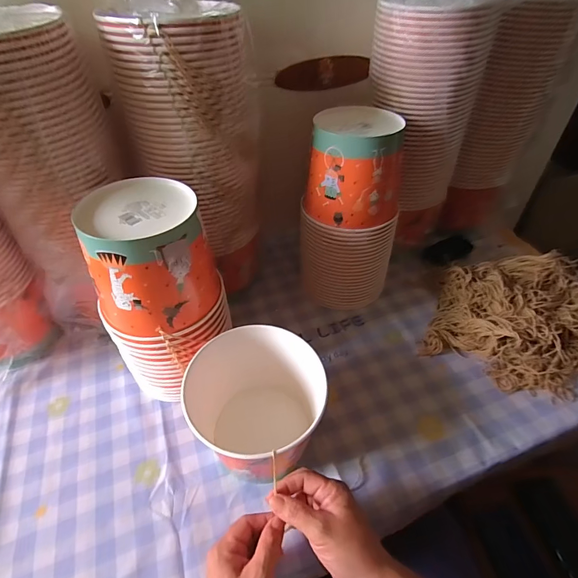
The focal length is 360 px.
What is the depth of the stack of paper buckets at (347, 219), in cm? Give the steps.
Edge pixels: (357, 105), (341, 309)
Real size ≈ 34.1 cm
Size in the image = √((357 - 341)² + (309 - 105)²) = 205 px
Distance from the camera = focal length × real size / size in the image = 360 × 34.1 / 205 = 59.9 cm
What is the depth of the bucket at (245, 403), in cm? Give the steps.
Edge pixels: (255, 324), (255, 480)
Real size ≈ 20.3 cm
Size in the image = 480 - 324 = 156 px
Distance from the camera = focal length × real size / size in the image = 360 × 20.3 / 156 = 46.8 cm
